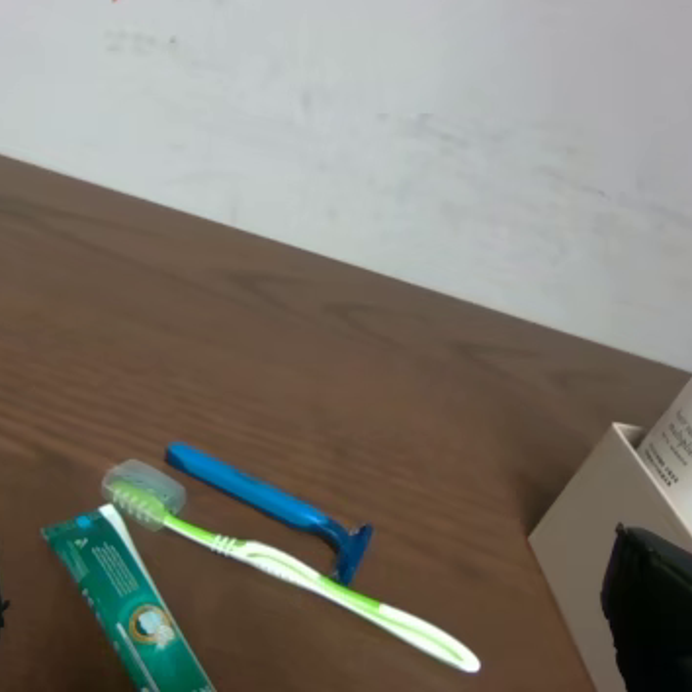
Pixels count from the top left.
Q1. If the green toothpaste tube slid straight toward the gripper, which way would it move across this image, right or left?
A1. right

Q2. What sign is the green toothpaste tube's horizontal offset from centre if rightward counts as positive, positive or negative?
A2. negative

